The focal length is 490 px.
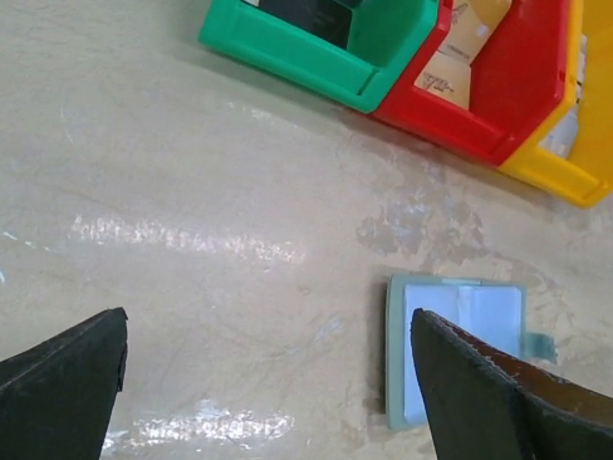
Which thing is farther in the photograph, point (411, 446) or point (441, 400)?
point (411, 446)

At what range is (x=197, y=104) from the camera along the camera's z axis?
0.29 meters

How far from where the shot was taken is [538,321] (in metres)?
0.43

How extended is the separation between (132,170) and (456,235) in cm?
25.0

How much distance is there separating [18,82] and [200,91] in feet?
0.32

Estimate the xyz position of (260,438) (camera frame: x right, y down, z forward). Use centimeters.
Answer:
(-2.8, 12.7, 29.6)

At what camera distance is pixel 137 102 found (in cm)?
27.6

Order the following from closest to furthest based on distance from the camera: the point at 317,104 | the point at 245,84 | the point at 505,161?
the point at 245,84
the point at 317,104
the point at 505,161

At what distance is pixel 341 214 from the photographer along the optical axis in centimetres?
33.8

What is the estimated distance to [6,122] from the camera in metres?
0.24

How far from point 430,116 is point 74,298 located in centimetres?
24.6

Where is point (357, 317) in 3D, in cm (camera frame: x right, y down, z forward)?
(3.5, 6.0, 33.8)

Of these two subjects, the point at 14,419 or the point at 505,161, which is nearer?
the point at 14,419

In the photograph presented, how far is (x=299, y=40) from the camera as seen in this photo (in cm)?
28.1

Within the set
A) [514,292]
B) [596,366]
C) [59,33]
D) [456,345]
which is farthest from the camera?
[596,366]

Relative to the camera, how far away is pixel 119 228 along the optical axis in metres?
0.27

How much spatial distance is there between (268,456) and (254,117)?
0.21 m

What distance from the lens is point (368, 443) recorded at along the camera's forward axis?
335 mm

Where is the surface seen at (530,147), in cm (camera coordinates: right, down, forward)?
(16.5, -6.1, 36.5)

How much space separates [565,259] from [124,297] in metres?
0.39

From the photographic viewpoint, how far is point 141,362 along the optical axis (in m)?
0.27

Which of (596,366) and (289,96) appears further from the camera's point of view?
(596,366)

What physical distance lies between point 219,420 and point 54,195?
15.6 centimetres
